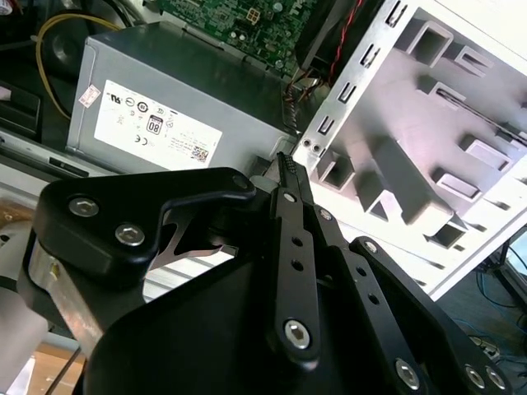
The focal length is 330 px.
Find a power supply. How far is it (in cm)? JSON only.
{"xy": [123, 69], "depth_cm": 19.4}
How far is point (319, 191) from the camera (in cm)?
41.6
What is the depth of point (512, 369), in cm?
200.4
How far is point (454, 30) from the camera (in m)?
0.311
